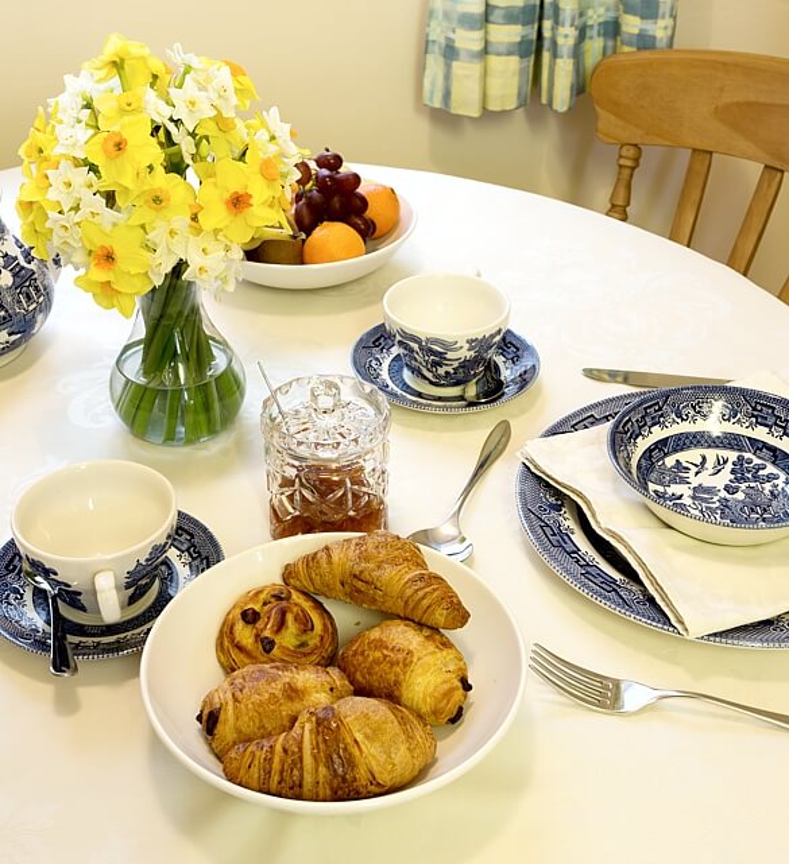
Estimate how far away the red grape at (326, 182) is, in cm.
124.9
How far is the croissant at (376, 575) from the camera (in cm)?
74.2
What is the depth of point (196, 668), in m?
0.71
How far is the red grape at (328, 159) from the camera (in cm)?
126.7
